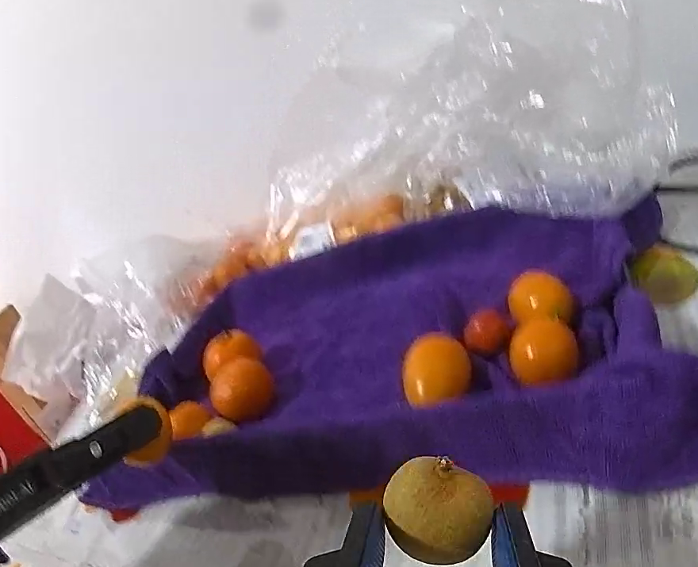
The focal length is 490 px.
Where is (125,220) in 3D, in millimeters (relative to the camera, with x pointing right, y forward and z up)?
(-355, 718, 115)

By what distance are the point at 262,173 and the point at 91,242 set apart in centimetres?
37.8

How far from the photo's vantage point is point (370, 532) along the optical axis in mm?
96

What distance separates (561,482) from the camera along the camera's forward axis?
16.1 centimetres

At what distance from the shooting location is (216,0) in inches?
19.95

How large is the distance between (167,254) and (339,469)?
403mm

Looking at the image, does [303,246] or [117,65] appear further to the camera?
[117,65]

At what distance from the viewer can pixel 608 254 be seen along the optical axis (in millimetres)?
224

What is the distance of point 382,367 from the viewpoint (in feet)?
0.91

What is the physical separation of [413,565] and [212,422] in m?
0.15

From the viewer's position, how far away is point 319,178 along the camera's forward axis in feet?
1.67

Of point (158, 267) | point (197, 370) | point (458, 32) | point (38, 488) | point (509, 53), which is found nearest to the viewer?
point (38, 488)

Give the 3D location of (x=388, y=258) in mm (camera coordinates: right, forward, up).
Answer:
(30, 378, 20)

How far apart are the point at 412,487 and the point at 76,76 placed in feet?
2.51

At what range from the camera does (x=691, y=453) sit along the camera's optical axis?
130 mm

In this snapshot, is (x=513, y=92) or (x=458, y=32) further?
(x=458, y=32)

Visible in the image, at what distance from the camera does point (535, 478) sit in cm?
16.7
